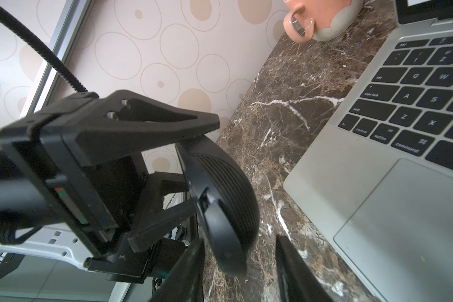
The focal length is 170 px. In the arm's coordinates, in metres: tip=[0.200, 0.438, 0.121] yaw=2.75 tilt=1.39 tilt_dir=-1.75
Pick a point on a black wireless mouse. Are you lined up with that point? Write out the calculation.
Black wireless mouse: pixel (224, 208)
Spot straight below the gripper: (241, 245)
Error right in the image ~ 0.016 m (measured in the arm's xy plane; from this camera angle, the point appears left of the landing spot)
Error up in the image ~ 0.006 m
Image right, in the arm's axes = (cos(yaw), sin(yaw)) = (cos(2.75), sin(2.75)) = (-0.924, 0.382)
Image up, in the arm's axes = (-sin(yaw), cos(yaw)) = (-0.382, -0.924)
Move = error right * image right + error up * image up = 0.016 * (-0.924, 0.382) + 0.006 * (-0.382, -0.924) = (-0.017, 0.001) m
New position = tip + move = (0.200, 0.438) + (-0.017, 0.001) = (0.183, 0.439) m
Length of the move = sqrt((-0.017)**2 + 0.001**2) = 0.017 m
Lined up (within 0.02 m)? 0.017 < 0.02, so yes
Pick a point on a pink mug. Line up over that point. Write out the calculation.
Pink mug: pixel (313, 19)
Spot straight below the gripper: (241, 245)
Error right in the image ~ 0.118 m
Error up in the image ~ 0.277 m
Image right, in the arm's axes = (cos(yaw), sin(yaw)) = (cos(2.75), sin(2.75)) = (-0.924, 0.382)
Image up, in the arm's axes = (-sin(yaw), cos(yaw)) = (-0.382, -0.924)
Move = error right * image right + error up * image up = 0.118 * (-0.924, 0.382) + 0.277 * (-0.382, -0.924) = (-0.215, -0.211) m
New position = tip + move = (0.200, 0.438) + (-0.215, -0.211) = (-0.015, 0.227) m
Length of the move = sqrt((-0.215)**2 + (-0.211)**2) = 0.301 m
Lined up before the move (within 0.02 m)? 0.301 >= 0.02, so no
